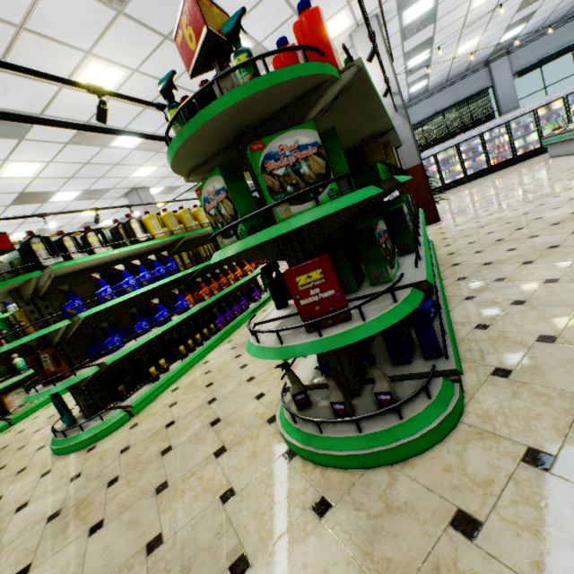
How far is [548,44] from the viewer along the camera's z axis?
1266cm

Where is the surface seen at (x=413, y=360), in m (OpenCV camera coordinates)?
(0.87, 0.51, 1.97)

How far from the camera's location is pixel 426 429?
1472 mm

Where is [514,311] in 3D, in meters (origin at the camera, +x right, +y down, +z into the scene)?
(1.84, 0.20, 2.32)

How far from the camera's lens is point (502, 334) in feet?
6.93

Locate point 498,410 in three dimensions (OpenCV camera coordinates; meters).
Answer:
(1.12, 0.66, 1.53)

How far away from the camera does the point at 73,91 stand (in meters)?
5.10

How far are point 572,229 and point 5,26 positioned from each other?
24.5 ft

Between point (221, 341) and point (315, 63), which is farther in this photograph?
point (221, 341)

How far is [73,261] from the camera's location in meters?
3.24

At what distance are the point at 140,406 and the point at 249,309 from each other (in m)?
2.71

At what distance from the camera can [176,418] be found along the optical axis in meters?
2.92

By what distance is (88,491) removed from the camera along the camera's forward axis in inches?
91.7

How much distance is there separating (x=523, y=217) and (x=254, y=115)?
527 cm

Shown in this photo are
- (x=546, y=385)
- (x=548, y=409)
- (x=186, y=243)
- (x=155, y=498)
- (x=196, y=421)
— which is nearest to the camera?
(x=548, y=409)

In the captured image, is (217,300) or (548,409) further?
(217,300)

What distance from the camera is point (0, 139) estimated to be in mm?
5520

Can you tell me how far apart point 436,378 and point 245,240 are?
4.54ft

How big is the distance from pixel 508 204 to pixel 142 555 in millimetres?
7796

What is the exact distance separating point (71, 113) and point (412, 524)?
7837 mm

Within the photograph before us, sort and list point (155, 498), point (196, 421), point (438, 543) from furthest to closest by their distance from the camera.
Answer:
point (196, 421), point (155, 498), point (438, 543)

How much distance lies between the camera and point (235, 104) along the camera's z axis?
124 centimetres
